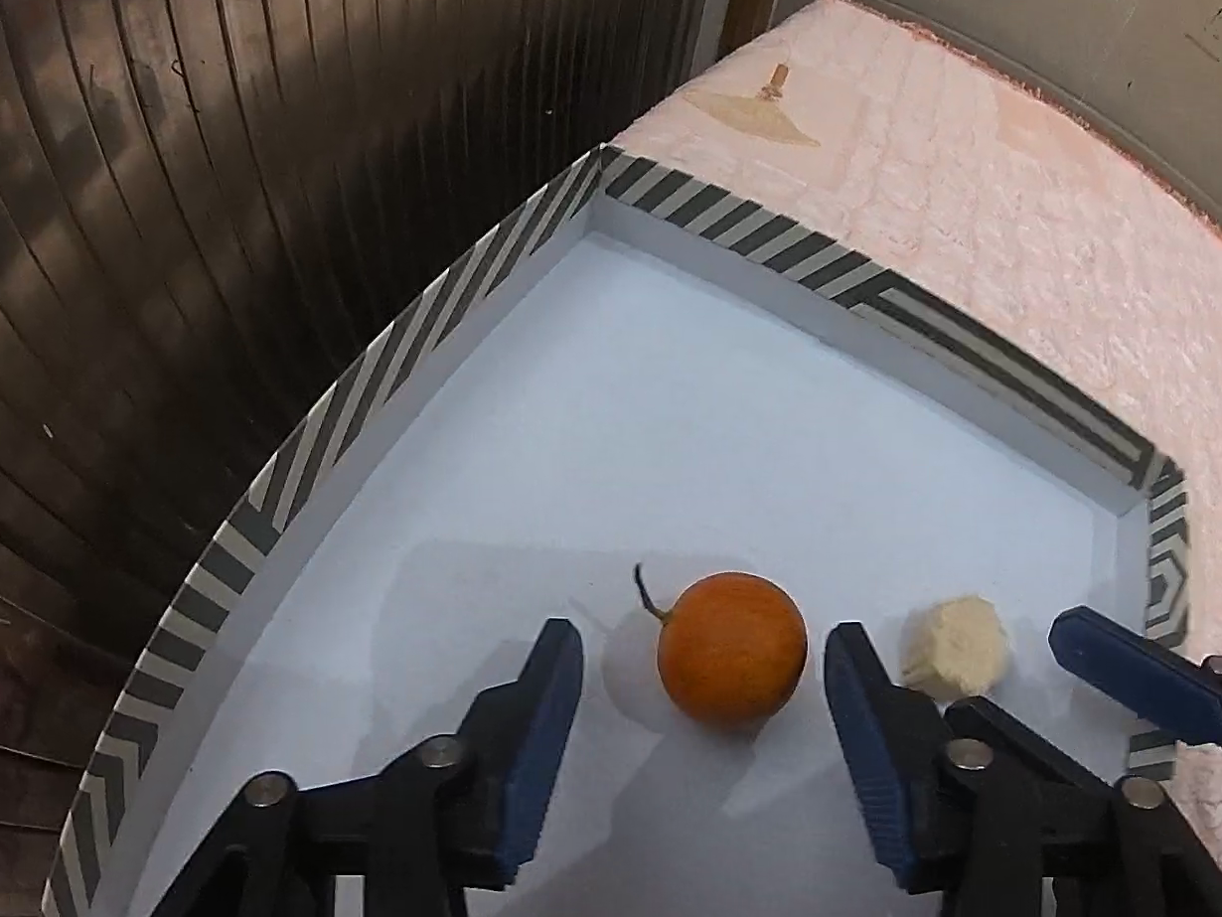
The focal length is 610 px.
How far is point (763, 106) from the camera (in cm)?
27.0
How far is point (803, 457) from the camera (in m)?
0.171
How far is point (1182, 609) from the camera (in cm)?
13.6
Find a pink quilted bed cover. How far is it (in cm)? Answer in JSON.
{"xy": [943, 169], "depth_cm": 27.8}
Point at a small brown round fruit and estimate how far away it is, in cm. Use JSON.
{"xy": [733, 640], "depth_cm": 11.6}
